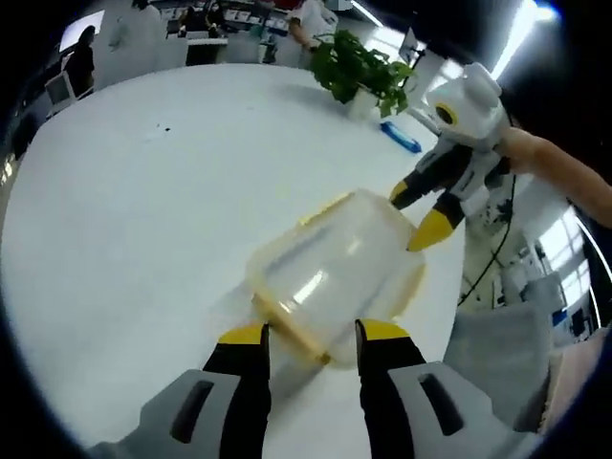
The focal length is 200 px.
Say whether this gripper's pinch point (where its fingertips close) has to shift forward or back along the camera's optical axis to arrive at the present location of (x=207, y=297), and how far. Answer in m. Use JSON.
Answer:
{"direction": "forward", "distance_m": 0.037}

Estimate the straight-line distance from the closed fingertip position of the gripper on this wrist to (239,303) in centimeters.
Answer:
8.1

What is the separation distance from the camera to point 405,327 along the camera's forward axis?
8.62 inches

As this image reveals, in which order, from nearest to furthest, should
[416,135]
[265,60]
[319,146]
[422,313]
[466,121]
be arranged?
[466,121]
[422,313]
[319,146]
[416,135]
[265,60]

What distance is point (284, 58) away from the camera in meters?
1.06

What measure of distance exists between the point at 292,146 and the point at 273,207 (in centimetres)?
16.0

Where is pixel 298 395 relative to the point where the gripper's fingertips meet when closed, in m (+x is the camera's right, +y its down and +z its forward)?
(-0.009, 0.099, 0.013)

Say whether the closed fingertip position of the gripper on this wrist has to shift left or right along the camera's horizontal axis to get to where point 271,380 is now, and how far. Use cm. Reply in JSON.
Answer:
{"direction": "left", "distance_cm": 3.3}

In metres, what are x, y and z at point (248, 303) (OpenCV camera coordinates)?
(-0.060, 0.069, 0.174)

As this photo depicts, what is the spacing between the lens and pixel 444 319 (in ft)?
0.81

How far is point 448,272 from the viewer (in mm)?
320

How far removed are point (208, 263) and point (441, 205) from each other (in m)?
0.23

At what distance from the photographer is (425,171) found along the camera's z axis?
0.687 ft

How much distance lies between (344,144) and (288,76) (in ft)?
2.05

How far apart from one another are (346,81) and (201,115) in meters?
0.45

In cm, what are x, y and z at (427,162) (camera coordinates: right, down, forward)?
(13.9, -8.1, 20.6)

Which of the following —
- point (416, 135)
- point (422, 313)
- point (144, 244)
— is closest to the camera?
point (144, 244)

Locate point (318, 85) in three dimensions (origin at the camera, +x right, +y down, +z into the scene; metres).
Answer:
(0.033, -0.696, 0.802)

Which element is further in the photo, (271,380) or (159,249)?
(159,249)

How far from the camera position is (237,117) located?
359 mm

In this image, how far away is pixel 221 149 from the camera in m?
0.28

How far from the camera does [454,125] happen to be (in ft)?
0.47

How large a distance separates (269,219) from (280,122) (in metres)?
0.28

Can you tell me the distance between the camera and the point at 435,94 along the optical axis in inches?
5.26

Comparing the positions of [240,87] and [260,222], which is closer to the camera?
[260,222]

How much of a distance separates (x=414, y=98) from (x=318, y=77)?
3870 millimetres
